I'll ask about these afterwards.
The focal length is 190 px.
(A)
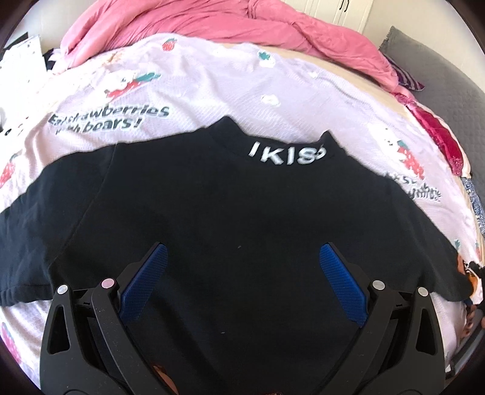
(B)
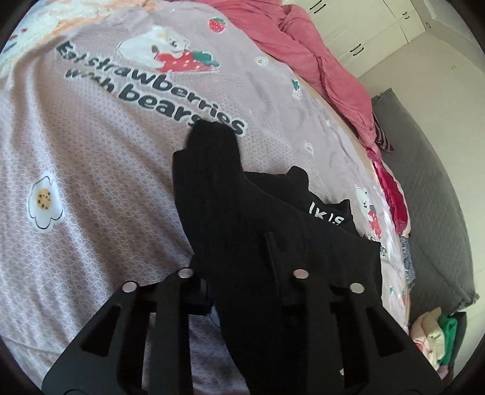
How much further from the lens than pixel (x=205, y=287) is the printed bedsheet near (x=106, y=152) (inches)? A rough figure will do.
1 inch
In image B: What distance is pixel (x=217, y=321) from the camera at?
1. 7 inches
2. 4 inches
2. 4 inches
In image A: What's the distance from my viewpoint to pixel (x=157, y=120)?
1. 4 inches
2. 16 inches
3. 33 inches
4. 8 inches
4. 8 inches
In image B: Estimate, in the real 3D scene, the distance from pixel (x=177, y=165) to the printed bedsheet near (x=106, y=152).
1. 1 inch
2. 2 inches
2. 2 inches
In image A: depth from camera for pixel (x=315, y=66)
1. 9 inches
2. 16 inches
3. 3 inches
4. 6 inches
2. 16 inches
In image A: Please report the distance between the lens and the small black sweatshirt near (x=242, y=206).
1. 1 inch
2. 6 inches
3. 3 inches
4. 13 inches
2. 6 inches
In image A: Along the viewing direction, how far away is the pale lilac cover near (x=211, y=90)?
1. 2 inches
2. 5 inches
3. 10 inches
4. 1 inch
3. 10 inches
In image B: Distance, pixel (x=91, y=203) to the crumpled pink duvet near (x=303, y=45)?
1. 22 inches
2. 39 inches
2. 39 inches
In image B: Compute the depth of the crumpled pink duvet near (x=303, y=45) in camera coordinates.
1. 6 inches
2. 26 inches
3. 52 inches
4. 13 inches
2. 26 inches
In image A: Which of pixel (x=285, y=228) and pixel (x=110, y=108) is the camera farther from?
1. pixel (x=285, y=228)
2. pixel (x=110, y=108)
2. pixel (x=110, y=108)
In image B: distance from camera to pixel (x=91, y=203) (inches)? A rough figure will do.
3 inches
